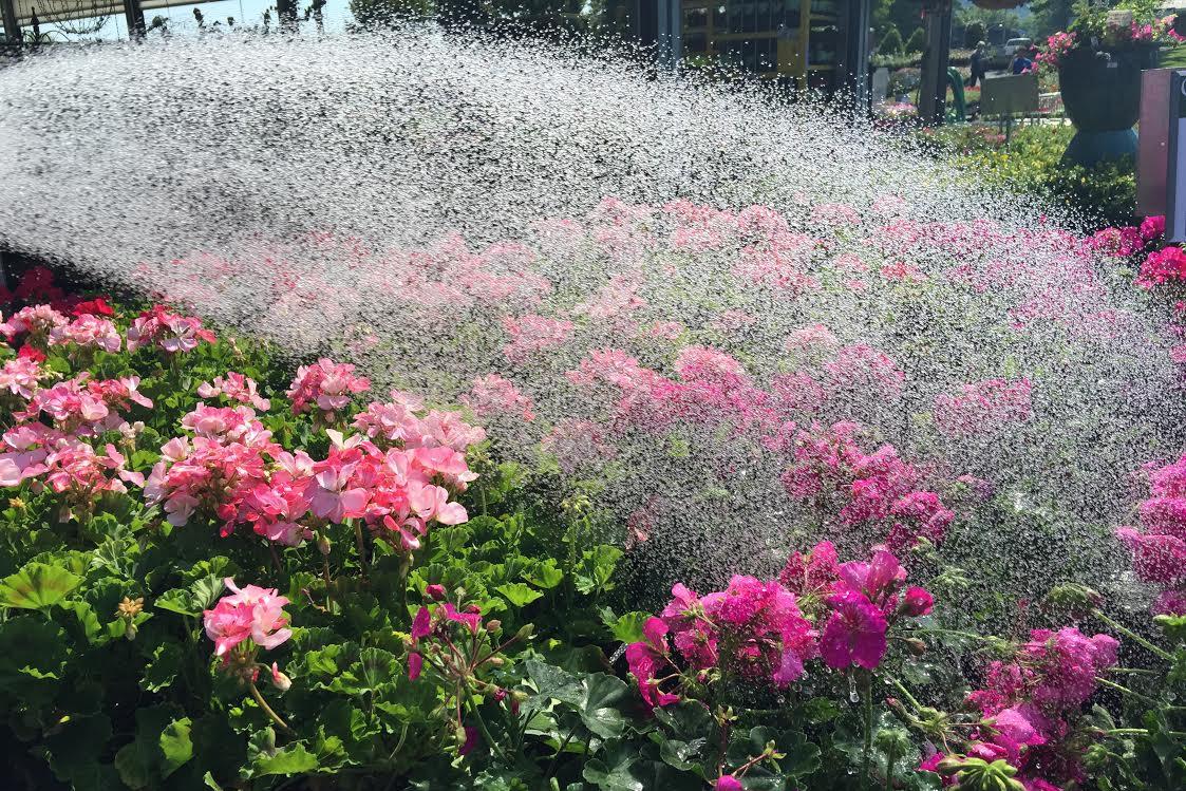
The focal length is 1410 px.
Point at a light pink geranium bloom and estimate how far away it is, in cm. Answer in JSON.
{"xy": [247, 618], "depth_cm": 120.1}
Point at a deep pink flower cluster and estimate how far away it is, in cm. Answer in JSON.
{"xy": [776, 625], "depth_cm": 120.1}
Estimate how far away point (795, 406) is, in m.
1.563
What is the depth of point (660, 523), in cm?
145.6
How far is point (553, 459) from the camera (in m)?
1.559
